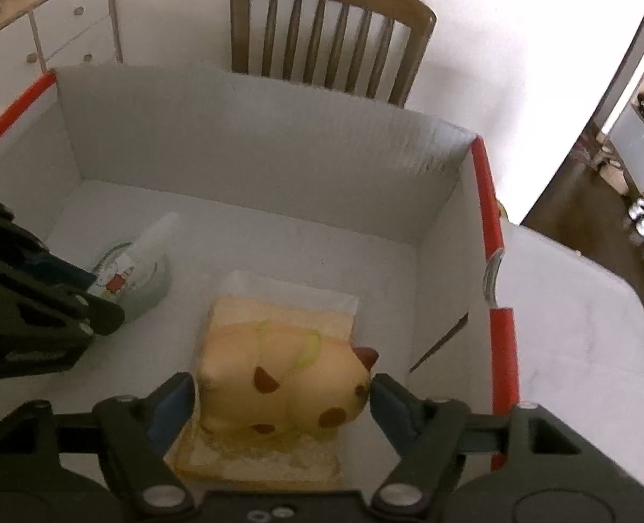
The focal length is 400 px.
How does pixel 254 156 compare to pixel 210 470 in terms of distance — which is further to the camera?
pixel 254 156

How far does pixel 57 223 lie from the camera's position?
25.3 centimetres

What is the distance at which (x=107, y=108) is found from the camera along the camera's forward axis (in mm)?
224

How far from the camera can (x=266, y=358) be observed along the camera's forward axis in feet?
0.430

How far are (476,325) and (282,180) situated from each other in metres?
0.160

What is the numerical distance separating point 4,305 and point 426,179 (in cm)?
22.8

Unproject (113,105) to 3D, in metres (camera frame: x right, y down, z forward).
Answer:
(-0.134, -0.105, 0.223)

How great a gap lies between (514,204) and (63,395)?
4.193ft

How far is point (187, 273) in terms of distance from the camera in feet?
0.818

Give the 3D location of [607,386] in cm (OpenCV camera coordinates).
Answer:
(23.7, 9.6, 25.4)

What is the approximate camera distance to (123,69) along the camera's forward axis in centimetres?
20.2

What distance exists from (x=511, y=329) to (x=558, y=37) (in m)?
0.943

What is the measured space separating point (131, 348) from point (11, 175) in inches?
5.32

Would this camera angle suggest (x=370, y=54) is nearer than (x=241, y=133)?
No

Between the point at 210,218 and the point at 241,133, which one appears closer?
the point at 241,133

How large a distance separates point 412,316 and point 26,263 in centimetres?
23.0

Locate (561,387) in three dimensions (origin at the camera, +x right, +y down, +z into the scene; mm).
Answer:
(180, 89, 247)

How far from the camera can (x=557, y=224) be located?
1.613 metres

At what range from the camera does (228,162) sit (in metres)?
0.255

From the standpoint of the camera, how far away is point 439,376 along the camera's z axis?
18.2cm

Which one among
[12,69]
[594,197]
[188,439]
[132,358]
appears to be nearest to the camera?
[188,439]

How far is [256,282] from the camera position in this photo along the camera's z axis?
24.6 cm

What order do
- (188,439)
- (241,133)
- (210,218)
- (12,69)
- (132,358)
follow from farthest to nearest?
(12,69) → (210,218) → (241,133) → (132,358) → (188,439)
